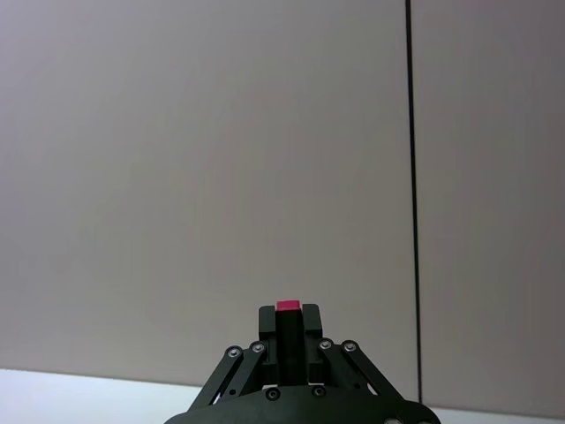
Prompt: Depth to the surface at x=546, y=397, please. (in m) Tell me briefly.
Response: The estimated depth of the surface at x=546, y=397 from the camera is 0.452 meters.

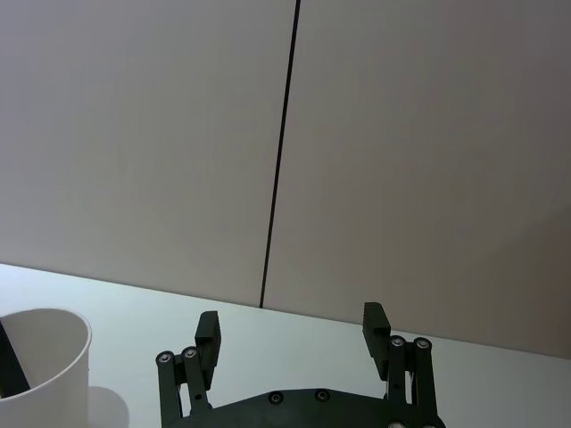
Prompt: Depth to the surface at x=15, y=22, please. (in m) Tell me briefly.
Response: The estimated depth of the surface at x=15, y=22 from the camera is 0.413 meters.

